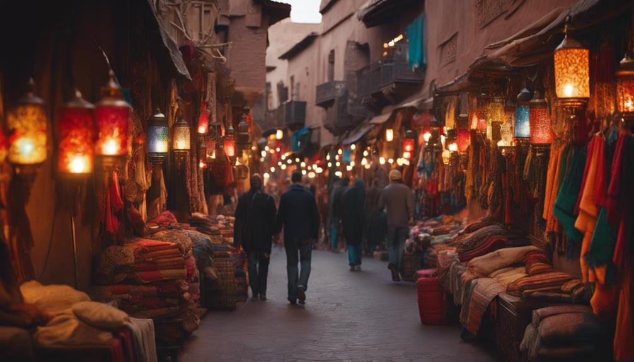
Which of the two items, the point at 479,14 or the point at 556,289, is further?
the point at 479,14

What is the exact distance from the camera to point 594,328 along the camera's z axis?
677 cm

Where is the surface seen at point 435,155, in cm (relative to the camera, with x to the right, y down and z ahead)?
(231, -49, 1658)

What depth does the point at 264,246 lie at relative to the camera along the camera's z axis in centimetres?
1301

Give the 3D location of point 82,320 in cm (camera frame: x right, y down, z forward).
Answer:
(-156, 93, 563)

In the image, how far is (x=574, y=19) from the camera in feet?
22.2

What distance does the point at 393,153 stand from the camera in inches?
950

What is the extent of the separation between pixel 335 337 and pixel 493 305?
2155 mm

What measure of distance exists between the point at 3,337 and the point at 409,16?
2081 centimetres

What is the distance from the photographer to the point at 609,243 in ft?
20.4

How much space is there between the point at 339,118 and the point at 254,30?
7786 mm

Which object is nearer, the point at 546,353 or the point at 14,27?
the point at 14,27

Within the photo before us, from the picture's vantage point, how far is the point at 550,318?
6980 millimetres

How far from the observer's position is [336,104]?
110 feet

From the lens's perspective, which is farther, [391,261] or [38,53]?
[391,261]

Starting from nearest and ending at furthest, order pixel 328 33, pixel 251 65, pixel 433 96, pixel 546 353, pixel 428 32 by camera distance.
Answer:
pixel 546 353 → pixel 433 96 → pixel 428 32 → pixel 251 65 → pixel 328 33

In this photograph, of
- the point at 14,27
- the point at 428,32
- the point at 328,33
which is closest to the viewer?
the point at 14,27

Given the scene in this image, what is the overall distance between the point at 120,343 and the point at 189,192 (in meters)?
7.11

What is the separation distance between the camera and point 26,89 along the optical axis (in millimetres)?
5301

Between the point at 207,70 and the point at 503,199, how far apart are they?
17.3ft

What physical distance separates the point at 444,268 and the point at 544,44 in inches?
165

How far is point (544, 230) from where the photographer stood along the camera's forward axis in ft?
31.5

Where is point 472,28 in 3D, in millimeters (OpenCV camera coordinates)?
(2946, -2893, 16031)
